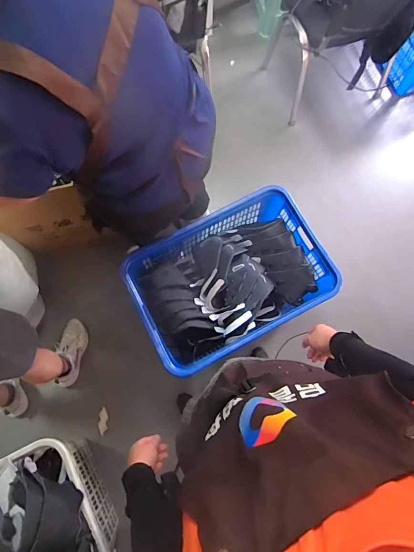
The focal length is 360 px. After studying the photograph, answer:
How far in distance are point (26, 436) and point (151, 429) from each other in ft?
1.766

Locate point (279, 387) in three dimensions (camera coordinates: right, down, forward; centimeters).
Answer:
(10.0, 15.4, 48.8)

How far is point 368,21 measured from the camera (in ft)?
4.753

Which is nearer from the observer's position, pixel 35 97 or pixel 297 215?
pixel 35 97

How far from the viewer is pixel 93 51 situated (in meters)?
0.526

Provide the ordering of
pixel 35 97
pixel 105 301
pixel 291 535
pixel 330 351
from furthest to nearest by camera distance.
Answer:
pixel 105 301 → pixel 330 351 → pixel 35 97 → pixel 291 535

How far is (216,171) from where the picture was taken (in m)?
1.888

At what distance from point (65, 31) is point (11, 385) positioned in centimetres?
140.4

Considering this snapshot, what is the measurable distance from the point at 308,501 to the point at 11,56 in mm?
634

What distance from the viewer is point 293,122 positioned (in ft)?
6.559

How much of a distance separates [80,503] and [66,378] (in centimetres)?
55.0

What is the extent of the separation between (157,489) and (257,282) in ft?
2.892

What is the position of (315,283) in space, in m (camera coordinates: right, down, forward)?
(0.451, 0.033, 1.476)

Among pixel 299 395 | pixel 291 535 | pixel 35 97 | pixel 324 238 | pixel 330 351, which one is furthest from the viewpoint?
pixel 324 238

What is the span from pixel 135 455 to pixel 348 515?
0.613 meters

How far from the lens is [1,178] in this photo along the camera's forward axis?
25.11 inches

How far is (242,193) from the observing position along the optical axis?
6.305 ft

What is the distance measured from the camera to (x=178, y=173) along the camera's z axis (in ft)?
2.742

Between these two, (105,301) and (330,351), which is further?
(105,301)

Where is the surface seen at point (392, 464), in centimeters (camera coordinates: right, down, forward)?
(14.3, 14.5, 27.3)

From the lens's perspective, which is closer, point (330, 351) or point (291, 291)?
point (330, 351)

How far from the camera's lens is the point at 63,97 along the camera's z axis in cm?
52.4

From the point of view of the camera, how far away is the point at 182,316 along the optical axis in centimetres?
140.4
